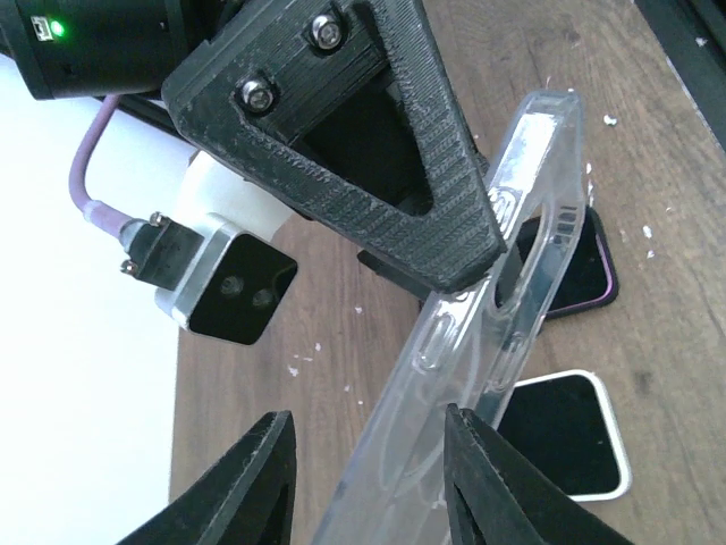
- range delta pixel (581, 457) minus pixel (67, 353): -32.4 cm
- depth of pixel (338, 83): 10.7 cm
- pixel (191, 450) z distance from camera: 60.1 cm
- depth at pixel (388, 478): 8.4 cm
